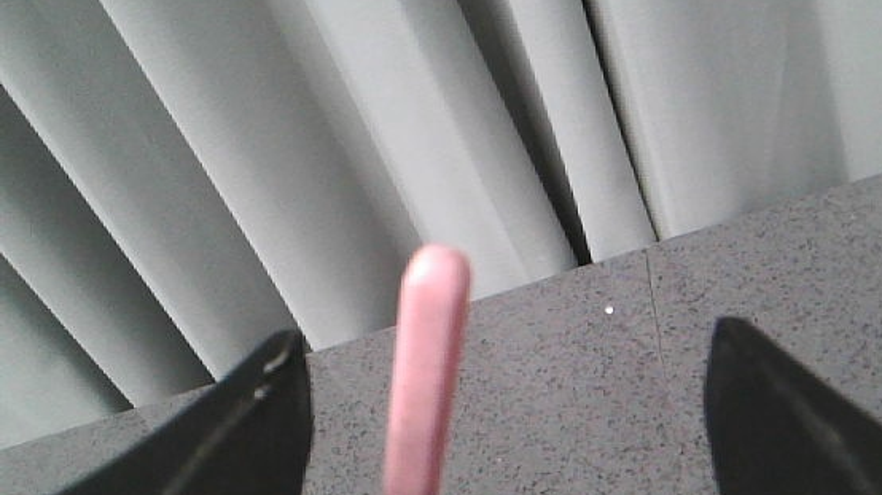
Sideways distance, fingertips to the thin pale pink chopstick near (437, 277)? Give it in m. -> 0.010 m left
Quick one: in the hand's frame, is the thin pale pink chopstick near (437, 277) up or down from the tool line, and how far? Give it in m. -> 0.030 m up
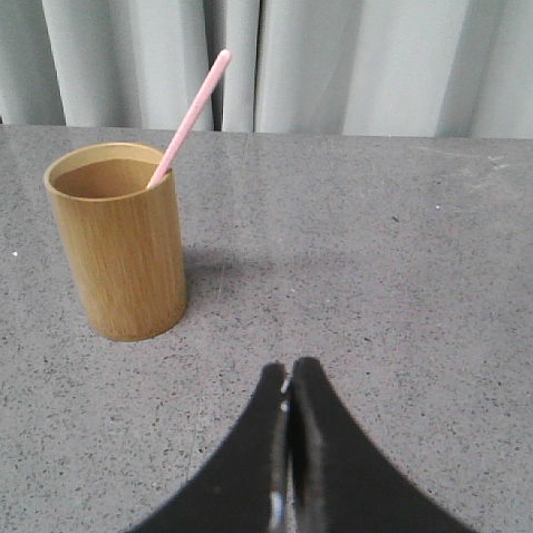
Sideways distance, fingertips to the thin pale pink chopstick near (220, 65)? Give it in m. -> 0.046 m left
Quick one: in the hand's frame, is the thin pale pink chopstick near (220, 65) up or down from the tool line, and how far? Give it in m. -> 0.060 m up
